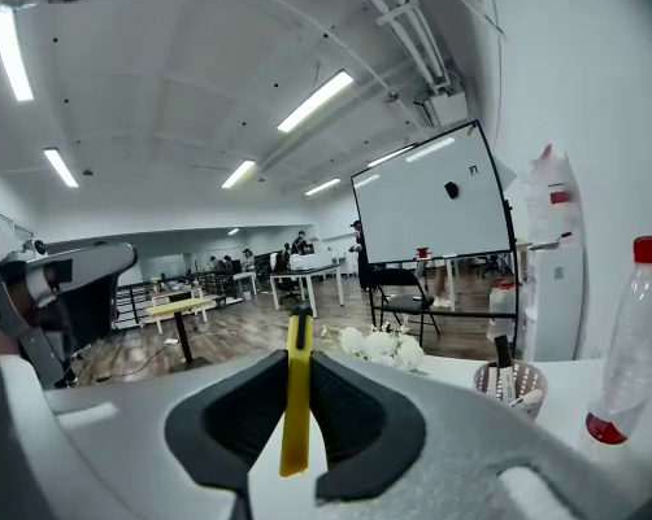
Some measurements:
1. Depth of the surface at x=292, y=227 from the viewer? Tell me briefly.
Roughly 6.07 m from the viewpoint.
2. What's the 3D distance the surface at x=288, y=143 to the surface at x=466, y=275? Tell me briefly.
Just about 4.77 m.
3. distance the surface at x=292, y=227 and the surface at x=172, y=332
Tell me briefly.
Around 4.42 m, point to point.
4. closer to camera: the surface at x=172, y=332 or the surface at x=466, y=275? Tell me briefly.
The surface at x=172, y=332 is nearer the lens.
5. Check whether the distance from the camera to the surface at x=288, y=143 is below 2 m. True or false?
false
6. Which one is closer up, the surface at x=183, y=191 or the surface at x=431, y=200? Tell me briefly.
The surface at x=431, y=200, it seems.
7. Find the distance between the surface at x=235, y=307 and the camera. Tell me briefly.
Looks like 4.34 m.
